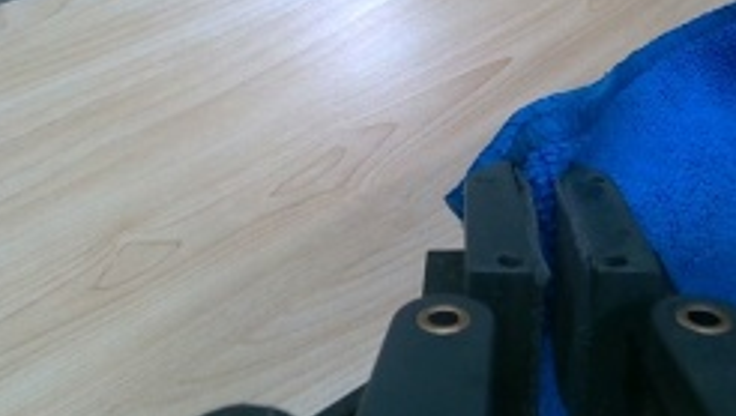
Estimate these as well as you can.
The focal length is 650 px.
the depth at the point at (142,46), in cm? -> 32.3 centimeters
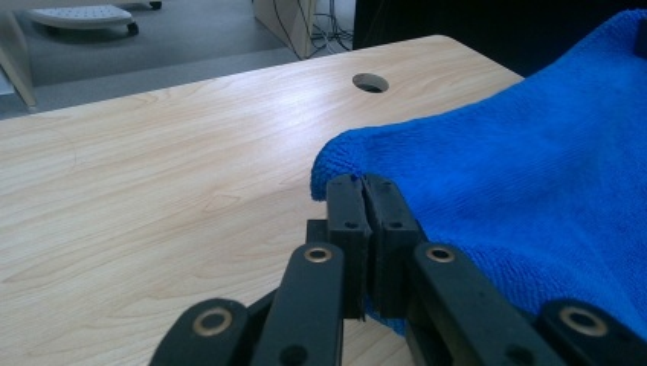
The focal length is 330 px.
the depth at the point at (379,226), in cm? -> 8.0 centimeters
